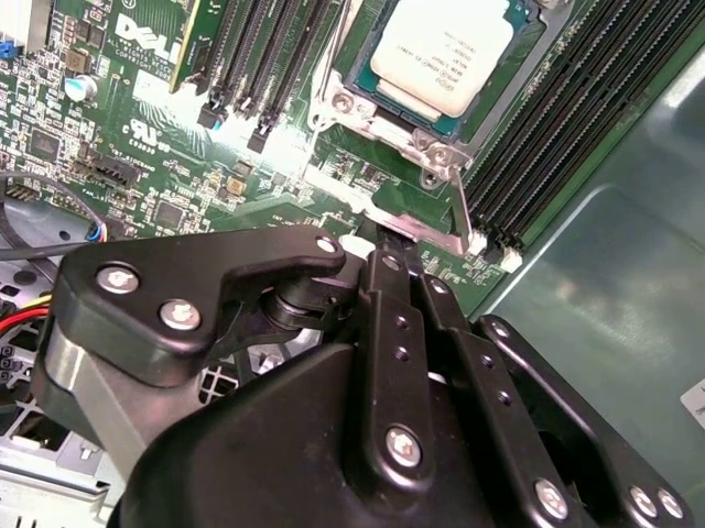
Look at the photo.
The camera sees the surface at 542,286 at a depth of 20cm.
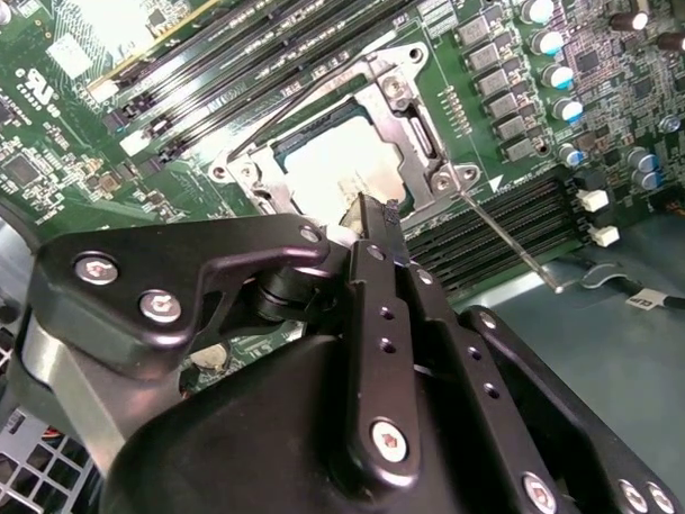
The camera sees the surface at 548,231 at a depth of 21cm.
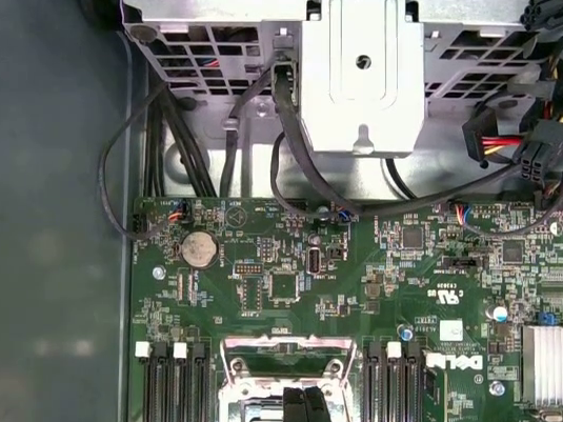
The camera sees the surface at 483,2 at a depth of 17cm.
